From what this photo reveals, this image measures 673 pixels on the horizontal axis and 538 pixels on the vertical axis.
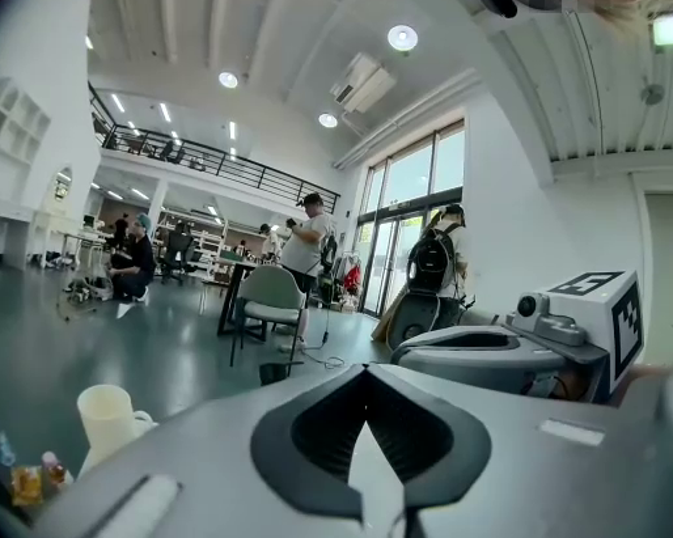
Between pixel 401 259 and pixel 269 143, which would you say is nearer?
pixel 401 259

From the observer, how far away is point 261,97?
5067 mm

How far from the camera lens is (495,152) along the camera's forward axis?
6.982 feet

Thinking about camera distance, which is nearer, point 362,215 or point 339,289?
point 339,289

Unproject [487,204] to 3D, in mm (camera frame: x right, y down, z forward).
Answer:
(2092, -915, 2215)

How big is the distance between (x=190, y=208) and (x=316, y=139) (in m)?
5.806

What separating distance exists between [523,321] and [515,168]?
10.414 feet

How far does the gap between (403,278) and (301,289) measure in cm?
261.3

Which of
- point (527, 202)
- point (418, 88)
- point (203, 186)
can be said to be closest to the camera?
point (527, 202)

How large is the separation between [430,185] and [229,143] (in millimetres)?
7744

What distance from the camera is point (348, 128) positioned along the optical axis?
5.508m

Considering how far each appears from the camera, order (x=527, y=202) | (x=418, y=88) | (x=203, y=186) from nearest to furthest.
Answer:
(x=527, y=202)
(x=418, y=88)
(x=203, y=186)

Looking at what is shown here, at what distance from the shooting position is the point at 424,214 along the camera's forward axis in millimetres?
3585

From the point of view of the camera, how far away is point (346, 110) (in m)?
4.642

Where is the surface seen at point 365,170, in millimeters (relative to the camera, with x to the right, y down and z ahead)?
(869, -3092, 5768)

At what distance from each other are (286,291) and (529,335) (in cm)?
135.7

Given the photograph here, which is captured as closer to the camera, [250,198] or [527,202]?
[527,202]

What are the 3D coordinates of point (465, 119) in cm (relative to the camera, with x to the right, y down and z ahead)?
(226.6, -276.8, 262.0)

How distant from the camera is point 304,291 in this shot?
1.970m

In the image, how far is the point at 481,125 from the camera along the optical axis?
234.2 centimetres

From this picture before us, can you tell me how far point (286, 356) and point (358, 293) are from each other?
125.65 inches

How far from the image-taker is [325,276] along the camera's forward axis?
227.1cm

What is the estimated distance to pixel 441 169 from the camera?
340.5 centimetres
